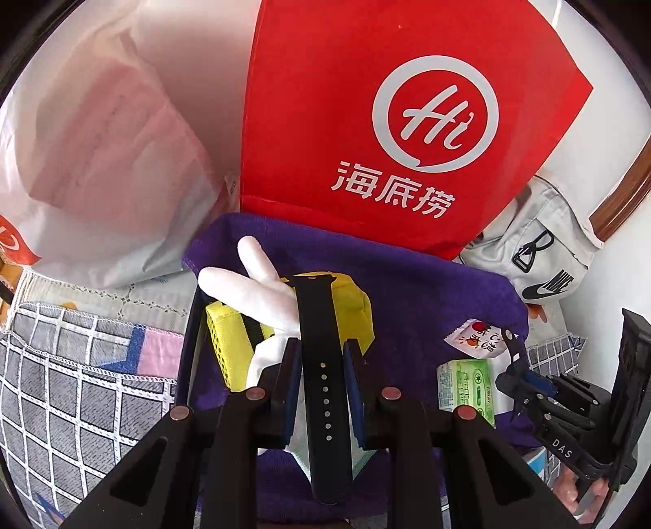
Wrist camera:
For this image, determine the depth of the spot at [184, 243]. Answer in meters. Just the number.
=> 0.166
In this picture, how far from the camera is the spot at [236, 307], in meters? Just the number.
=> 0.138
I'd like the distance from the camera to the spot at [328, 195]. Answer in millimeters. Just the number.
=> 176
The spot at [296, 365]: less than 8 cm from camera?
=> No
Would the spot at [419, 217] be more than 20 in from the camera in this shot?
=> No
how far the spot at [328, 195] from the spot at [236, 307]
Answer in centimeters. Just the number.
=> 10.3
